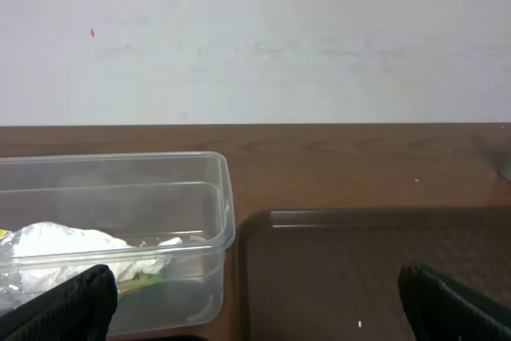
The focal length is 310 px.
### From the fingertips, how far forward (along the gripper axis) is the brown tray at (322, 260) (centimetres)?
Something like 17.5 cm.

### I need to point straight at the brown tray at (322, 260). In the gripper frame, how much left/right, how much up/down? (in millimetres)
You'd move 69 mm right and 151 mm down.

